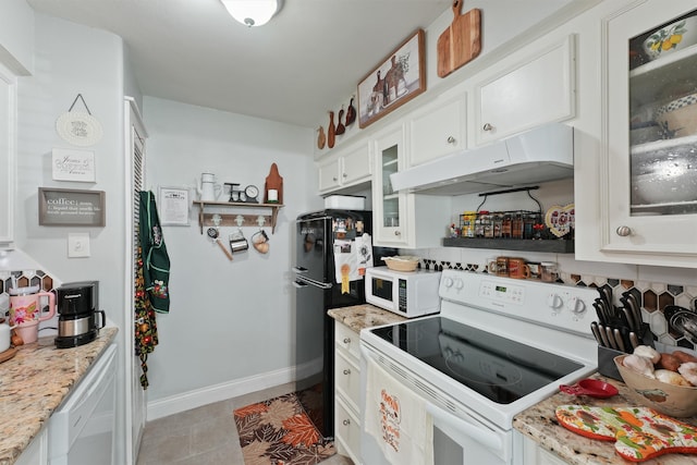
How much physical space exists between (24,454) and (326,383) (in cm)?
149

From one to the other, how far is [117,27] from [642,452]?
2646mm

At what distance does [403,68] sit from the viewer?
1680 millimetres

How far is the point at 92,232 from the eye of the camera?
1.55 meters

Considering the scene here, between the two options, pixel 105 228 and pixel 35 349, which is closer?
pixel 35 349

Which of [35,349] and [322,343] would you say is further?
[322,343]

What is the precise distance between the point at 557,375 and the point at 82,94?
2562 mm

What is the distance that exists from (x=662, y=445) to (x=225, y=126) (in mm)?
3036

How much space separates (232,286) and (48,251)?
1.30m

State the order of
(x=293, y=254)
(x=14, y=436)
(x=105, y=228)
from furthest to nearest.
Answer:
(x=293, y=254) > (x=105, y=228) > (x=14, y=436)

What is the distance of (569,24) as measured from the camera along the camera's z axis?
1022 mm

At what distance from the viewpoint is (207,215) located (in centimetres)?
251

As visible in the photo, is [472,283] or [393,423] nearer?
[393,423]

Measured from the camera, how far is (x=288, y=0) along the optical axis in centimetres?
137

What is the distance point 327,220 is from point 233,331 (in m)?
1.46

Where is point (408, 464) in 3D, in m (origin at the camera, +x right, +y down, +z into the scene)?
(0.24, 0.92, 1.15)

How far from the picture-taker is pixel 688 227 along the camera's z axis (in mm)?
778

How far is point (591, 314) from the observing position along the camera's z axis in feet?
3.81

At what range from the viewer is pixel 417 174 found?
1414 mm

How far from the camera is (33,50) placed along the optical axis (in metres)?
1.46

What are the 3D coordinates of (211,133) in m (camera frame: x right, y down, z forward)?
(-1.20, -0.87, 2.55)

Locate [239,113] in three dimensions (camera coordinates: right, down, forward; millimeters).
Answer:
(-1004, -1089, 2658)

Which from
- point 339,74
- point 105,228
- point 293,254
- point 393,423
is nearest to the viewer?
point 393,423
